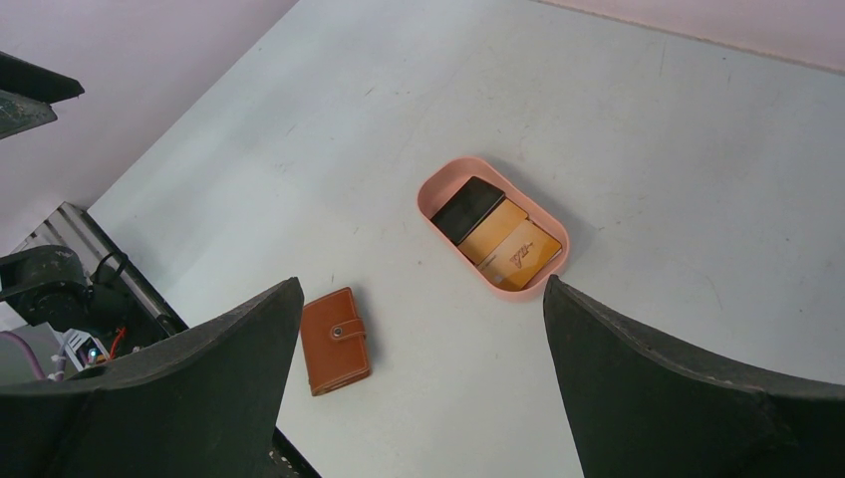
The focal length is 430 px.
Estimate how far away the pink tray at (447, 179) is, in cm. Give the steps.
Real size ≈ 10.4 cm
Opposite edges: (461, 259), (525, 195)
Size in pixels = √((525 - 461)² + (259 - 195)²) = 91 px
Distance = focal length · real size / size in pixels = 430 · 10.4 / 91 = 49.1 cm
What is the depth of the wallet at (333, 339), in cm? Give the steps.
Real size ≈ 10.6 cm
Opposite edges: (325, 295), (342, 385)
Size in pixels = √((342 - 325)² + (385 - 295)²) = 92 px
Distance = focal length · real size / size in pixels = 430 · 10.6 / 92 = 49.5 cm
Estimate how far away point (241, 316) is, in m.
0.105
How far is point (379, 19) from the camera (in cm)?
76.2
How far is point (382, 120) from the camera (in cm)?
64.8
